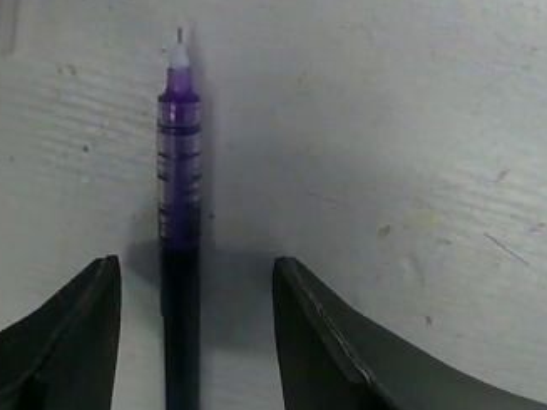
[INFO] the dark purple pen at column 179, row 104 lateral displacement from the gripper axis (millimeters): left 3
[INFO] forward gripper travel left to the dark purple pen at column 179, row 104 (millimeters): 16
